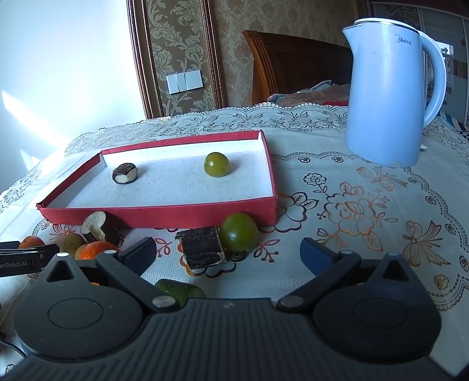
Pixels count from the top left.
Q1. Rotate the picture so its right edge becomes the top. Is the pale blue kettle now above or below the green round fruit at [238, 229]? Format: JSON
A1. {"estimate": "above"}

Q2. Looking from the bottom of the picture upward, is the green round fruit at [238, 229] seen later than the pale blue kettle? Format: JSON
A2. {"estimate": "no"}

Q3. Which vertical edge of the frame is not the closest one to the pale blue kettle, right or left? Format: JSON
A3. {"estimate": "left"}

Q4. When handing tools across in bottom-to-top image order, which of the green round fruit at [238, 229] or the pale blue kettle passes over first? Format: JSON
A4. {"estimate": "the green round fruit"}

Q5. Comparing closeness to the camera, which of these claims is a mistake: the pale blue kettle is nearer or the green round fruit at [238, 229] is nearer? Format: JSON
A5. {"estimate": "the pale blue kettle is nearer"}

